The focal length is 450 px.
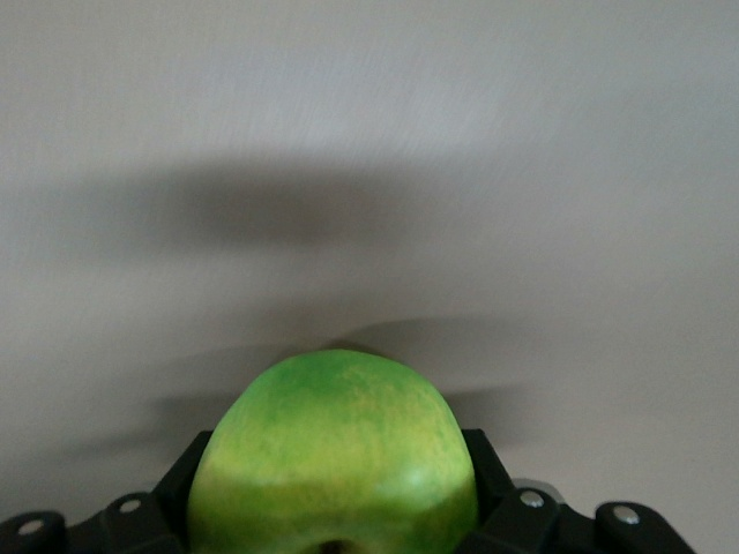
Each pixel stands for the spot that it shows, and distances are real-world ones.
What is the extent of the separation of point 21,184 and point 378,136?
4.49 inches

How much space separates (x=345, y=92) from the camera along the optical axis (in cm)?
14.0

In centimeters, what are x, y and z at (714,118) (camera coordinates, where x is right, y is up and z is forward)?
(11.5, 5.4, 15.0)

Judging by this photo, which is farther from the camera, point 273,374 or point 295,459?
point 273,374

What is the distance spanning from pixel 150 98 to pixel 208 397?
0.102 meters

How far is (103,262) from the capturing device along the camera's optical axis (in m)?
0.147

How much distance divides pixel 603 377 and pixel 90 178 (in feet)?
0.631

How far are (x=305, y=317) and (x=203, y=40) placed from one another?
0.093m

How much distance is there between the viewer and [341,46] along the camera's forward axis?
0.450ft

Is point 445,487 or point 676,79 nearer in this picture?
point 445,487

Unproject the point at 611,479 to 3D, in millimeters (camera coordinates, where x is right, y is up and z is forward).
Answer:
(96, -81, 179)

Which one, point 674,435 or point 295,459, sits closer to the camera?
point 295,459

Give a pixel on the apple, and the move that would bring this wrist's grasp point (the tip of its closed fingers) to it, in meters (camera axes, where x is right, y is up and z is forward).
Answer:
(333, 463), offset (0.002, 0.017, -0.060)

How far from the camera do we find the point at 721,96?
0.148 metres

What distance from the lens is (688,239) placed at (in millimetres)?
159

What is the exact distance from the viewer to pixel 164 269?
14.9 cm

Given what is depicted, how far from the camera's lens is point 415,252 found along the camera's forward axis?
15.3 cm

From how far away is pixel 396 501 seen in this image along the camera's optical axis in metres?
0.103
